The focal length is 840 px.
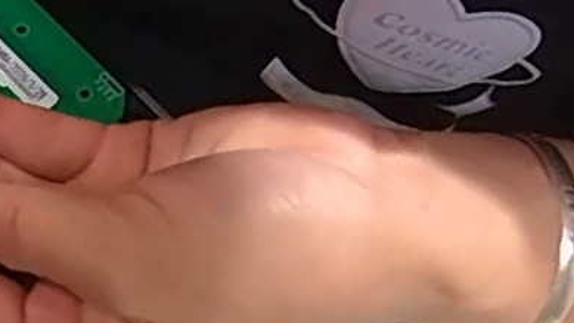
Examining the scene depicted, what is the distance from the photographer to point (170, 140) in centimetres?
21.1

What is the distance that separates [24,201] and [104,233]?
0.076 feet

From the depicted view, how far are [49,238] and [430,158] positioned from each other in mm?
89

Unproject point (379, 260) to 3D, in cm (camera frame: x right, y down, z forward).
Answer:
(1.8, 2.0, 18.1)

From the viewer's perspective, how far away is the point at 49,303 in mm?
188

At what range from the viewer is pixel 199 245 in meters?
0.17

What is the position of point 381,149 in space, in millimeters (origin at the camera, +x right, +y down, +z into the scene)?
(21, -3, 202)

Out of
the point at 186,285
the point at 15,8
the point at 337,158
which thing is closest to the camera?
the point at 186,285

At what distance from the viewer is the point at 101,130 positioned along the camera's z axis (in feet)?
0.67

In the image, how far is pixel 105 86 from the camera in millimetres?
279

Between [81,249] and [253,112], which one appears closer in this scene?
[81,249]

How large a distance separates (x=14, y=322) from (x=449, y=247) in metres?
0.10

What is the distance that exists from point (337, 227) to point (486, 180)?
4.4 centimetres

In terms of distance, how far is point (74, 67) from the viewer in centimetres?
28.0

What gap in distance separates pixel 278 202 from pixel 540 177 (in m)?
0.07

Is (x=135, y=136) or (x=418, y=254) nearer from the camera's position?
(x=418, y=254)

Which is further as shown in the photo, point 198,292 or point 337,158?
point 337,158

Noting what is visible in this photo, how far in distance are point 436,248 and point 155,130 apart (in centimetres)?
7.4

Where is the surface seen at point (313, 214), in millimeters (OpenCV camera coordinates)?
(5, 11, 178)

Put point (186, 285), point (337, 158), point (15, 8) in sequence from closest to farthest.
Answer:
point (186, 285) < point (337, 158) < point (15, 8)

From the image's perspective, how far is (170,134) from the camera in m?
0.21

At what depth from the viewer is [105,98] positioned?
0.28 m

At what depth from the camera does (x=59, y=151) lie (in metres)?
0.20
